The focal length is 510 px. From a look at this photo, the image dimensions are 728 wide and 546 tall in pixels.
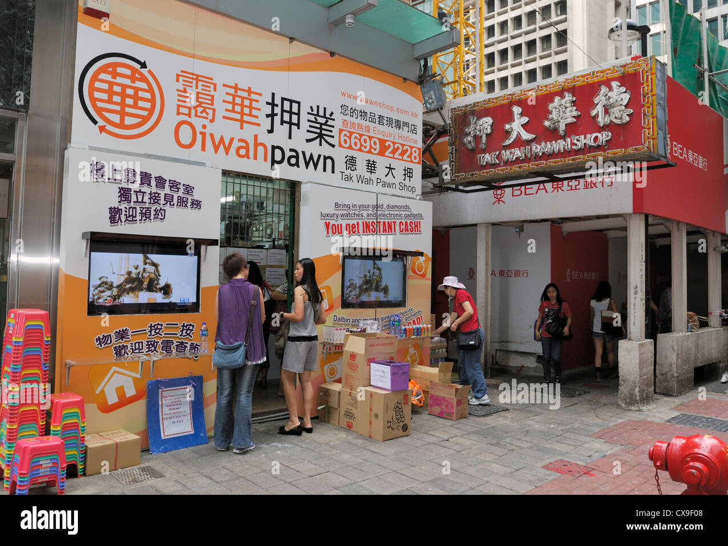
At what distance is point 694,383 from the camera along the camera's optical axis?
10178 mm

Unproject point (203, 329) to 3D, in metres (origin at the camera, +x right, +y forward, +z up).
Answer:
(-1.79, 5.71, -0.63)

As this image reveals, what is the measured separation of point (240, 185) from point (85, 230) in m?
3.05

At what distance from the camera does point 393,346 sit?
21.2ft

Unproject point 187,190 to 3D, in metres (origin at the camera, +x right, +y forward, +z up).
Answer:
(-1.95, 5.63, 0.91)

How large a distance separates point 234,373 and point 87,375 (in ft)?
4.49

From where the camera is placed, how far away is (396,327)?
25.3 ft

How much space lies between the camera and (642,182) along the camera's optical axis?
25.6ft

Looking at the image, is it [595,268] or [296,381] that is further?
[595,268]

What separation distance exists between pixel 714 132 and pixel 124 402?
11.5 metres

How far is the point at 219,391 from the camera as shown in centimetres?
527

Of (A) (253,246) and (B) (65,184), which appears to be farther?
(A) (253,246)

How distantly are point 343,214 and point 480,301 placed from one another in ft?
12.6

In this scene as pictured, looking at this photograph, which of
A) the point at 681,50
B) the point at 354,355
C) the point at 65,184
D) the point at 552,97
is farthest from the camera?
the point at 681,50

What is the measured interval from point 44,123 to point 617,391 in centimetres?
930

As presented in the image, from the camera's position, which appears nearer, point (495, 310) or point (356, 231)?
point (356, 231)

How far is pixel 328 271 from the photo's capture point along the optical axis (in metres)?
6.92

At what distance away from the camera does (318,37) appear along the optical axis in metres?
6.96

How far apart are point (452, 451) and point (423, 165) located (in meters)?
5.91

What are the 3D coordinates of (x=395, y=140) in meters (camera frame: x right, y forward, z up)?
(0.50, 8.04, 2.08)

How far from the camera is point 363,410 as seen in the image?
603 cm

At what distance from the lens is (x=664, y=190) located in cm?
836

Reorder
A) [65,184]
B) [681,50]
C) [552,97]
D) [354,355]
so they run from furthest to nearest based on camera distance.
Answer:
[681,50]
[552,97]
[354,355]
[65,184]
